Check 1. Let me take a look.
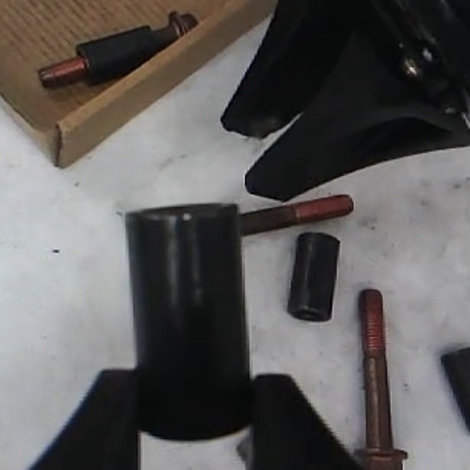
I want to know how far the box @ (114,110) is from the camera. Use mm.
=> 305 mm
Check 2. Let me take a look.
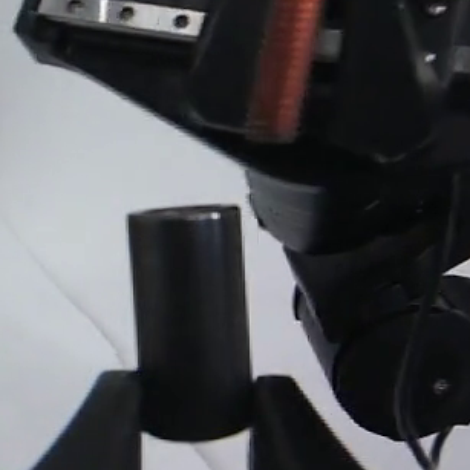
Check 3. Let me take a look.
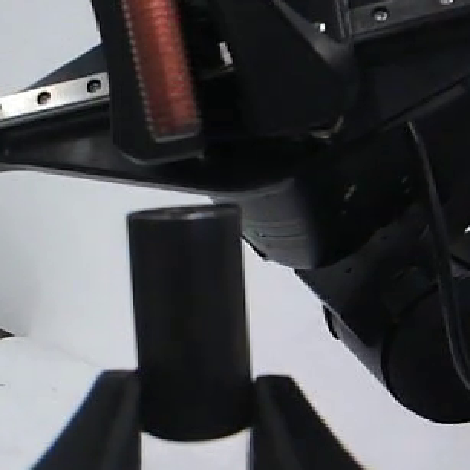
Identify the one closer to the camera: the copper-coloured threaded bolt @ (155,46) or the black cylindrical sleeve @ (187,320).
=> The black cylindrical sleeve
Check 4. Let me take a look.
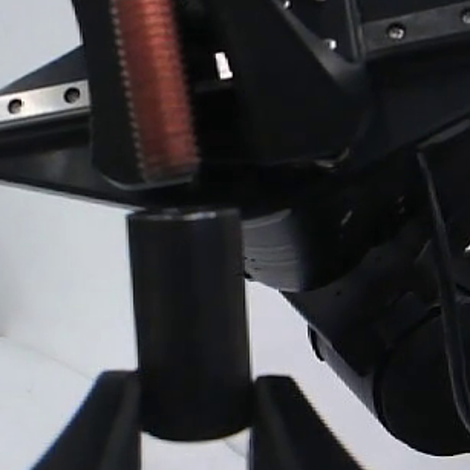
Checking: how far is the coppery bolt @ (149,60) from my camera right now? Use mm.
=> 115 mm
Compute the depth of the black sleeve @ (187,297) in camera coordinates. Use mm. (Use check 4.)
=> 110 mm
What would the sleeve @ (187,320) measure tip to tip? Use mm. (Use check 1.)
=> 34 mm
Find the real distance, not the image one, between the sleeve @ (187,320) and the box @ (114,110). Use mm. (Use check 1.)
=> 206 mm
